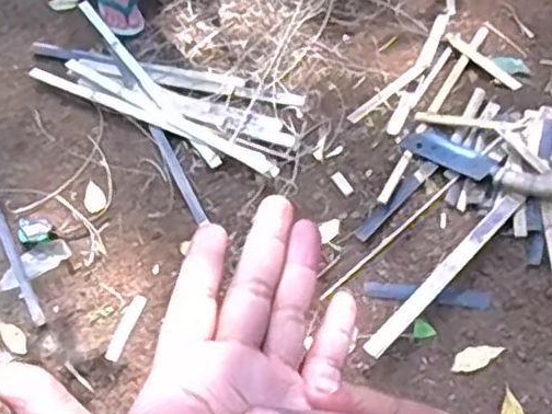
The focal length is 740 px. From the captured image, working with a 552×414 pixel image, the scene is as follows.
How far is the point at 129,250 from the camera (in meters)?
1.576

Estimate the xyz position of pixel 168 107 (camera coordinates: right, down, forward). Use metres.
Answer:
(-0.258, -0.236, 1.768)

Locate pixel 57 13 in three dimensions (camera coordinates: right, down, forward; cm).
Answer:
(-59.1, -52.3, 200.1)

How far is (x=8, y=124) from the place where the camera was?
179.3cm

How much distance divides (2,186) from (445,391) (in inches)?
41.76

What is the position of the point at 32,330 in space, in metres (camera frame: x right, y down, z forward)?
(-0.496, 0.251, 1.489)

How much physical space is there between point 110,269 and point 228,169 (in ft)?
1.176

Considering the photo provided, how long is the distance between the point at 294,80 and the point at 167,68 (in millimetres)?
321

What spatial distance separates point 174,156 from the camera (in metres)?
1.706

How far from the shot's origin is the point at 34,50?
1.922m

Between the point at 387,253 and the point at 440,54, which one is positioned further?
the point at 440,54

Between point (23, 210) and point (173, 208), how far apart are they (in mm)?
339

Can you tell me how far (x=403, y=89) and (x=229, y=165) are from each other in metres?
0.446

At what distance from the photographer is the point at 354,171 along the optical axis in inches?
64.32

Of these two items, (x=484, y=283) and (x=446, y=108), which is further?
(x=446, y=108)

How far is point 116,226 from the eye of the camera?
161.8cm

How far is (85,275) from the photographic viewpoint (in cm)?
155.1

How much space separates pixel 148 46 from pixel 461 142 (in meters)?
0.828

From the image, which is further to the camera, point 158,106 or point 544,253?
point 158,106

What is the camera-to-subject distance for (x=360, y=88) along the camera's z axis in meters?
1.784

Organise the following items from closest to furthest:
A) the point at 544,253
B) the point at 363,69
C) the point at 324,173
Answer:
the point at 544,253 < the point at 324,173 < the point at 363,69

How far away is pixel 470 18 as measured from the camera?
1.938 m

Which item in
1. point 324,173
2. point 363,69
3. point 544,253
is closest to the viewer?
point 544,253
